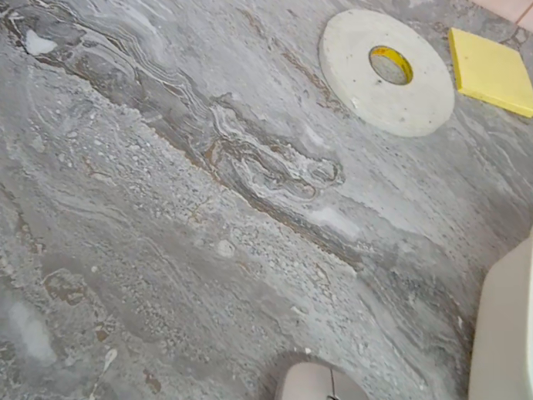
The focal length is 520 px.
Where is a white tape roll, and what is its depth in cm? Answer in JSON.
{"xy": [404, 102], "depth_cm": 41.2}
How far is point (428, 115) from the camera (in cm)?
41.4
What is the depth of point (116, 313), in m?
0.27
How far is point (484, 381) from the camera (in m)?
0.28
